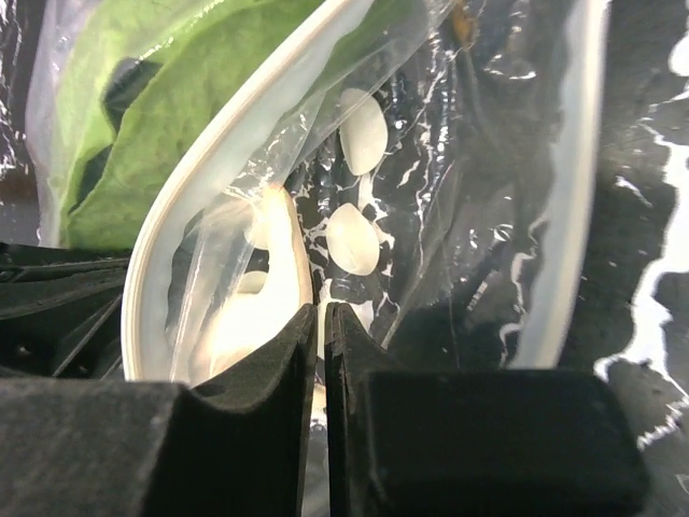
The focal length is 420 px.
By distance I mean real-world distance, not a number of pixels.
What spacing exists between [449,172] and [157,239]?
10.5 centimetres

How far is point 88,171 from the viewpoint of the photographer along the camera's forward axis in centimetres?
14.9

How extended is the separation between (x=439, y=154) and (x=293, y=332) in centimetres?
8.1

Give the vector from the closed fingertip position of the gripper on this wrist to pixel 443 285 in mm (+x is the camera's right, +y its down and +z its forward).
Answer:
(43, -8, 3)

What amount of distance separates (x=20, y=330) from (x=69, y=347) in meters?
0.023

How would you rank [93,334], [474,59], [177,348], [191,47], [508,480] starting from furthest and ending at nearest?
[93,334] → [177,348] → [474,59] → [191,47] → [508,480]

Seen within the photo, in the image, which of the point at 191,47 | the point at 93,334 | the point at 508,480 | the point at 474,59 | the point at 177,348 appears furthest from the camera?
the point at 93,334

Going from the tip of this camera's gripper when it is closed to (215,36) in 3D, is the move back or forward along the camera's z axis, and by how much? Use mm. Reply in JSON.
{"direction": "back", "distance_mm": 30}

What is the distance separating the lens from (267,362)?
0.090 meters

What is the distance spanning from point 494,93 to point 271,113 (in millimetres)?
73

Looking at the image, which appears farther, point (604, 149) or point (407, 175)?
point (407, 175)

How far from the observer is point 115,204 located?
163 mm

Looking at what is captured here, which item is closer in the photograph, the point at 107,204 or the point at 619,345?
the point at 619,345

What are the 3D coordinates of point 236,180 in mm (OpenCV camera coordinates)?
(-40, -30, 156)

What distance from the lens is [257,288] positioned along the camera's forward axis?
190 millimetres

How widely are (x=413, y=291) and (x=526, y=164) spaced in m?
0.059

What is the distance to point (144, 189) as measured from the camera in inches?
6.15

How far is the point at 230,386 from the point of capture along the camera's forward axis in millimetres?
76

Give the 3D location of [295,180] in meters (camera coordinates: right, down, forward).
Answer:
(-0.021, -0.035, 0.183)

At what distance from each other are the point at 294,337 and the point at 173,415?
0.239 ft

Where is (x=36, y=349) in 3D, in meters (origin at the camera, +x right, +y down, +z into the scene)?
(-0.140, 0.039, 0.189)

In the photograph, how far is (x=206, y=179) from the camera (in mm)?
144

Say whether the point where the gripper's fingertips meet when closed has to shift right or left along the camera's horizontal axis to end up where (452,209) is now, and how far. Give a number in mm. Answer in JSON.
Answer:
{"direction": "right", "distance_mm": 46}

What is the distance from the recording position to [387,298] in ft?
0.542

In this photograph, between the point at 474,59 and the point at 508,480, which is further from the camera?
the point at 474,59

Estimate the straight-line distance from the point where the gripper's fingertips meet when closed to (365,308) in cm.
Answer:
2.7

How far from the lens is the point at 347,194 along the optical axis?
17.0cm
